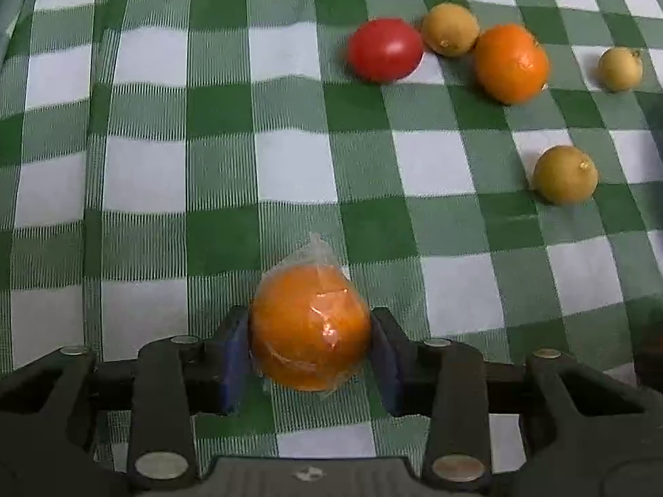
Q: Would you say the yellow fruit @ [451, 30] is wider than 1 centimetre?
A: yes
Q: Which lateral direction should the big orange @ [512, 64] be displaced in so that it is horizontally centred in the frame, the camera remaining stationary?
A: left
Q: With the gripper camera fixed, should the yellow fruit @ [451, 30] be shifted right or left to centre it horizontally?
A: left
